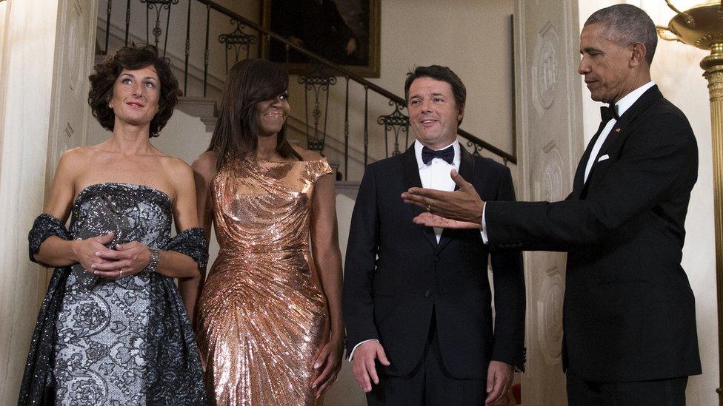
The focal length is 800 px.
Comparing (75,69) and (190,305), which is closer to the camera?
(190,305)

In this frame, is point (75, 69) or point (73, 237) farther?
point (75, 69)

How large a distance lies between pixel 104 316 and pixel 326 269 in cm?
87

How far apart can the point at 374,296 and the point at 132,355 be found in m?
0.78

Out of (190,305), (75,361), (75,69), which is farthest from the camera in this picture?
(75,69)

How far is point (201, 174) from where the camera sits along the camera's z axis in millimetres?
2930

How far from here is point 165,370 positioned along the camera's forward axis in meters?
2.42

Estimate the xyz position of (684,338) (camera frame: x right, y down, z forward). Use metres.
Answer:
(0.84, 0.35, 2.08)

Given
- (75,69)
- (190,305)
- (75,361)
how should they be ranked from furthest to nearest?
(75,69), (190,305), (75,361)

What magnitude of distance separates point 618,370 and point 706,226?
1.18m

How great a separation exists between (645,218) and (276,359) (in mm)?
1307

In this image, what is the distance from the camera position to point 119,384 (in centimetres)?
230

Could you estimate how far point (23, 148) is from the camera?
294 centimetres

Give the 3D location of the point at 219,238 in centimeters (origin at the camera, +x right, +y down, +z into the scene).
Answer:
(-52, 13, 291)

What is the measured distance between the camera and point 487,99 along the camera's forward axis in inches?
341

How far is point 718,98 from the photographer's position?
2854 millimetres

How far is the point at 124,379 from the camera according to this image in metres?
2.31

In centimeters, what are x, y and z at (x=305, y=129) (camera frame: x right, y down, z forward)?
(-58, -77, 828)

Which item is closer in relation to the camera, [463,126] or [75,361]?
[75,361]

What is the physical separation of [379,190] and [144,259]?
2.69ft

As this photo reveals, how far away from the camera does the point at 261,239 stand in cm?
285

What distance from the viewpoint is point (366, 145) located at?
24.6ft

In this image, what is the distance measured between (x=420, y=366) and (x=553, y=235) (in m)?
0.62
